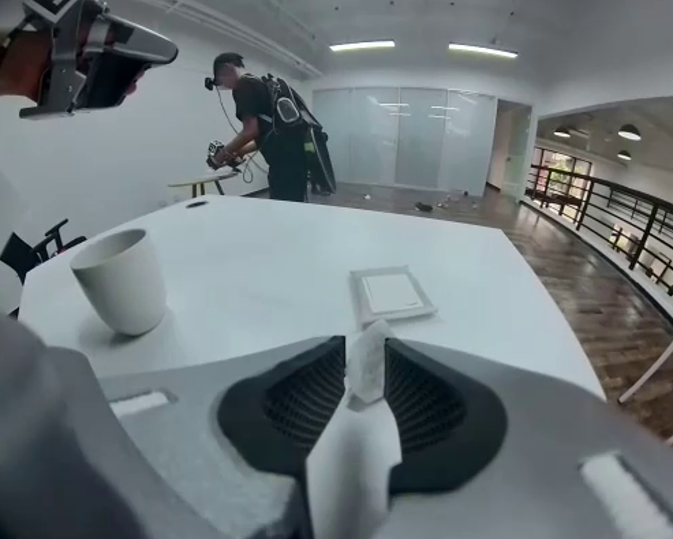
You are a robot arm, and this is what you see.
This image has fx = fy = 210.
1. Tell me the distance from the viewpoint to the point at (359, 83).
~3.4 m.
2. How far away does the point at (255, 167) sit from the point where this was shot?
~3.4 m.
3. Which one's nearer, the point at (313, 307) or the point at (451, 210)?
The point at (313, 307).
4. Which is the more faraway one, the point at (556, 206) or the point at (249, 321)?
The point at (556, 206).
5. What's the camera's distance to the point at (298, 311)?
~0.2 m.
